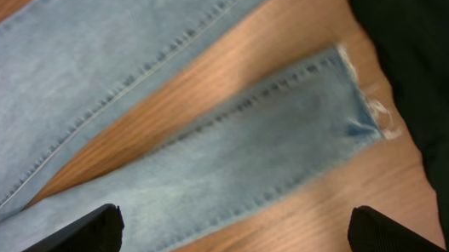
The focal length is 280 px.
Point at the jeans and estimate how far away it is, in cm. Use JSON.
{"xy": [295, 125], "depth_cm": 33.1}
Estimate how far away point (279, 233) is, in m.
0.370
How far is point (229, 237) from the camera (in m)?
0.379
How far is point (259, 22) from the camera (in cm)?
30.7
